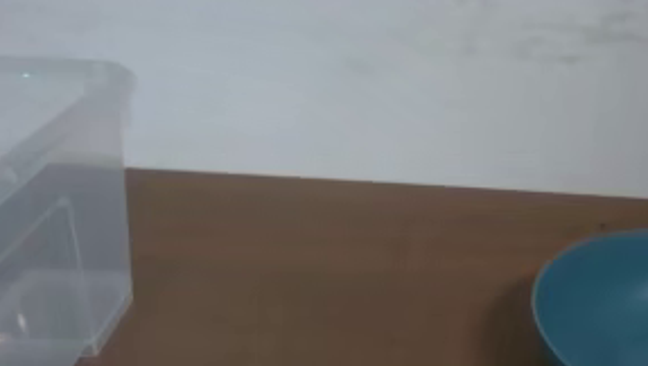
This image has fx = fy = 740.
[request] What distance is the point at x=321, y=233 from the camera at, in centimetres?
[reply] 54.7 cm.
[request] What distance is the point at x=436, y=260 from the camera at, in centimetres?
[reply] 50.2 cm.
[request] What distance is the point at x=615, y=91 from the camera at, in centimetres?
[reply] 56.2 cm.
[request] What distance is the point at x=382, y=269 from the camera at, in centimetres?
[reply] 49.4 cm.
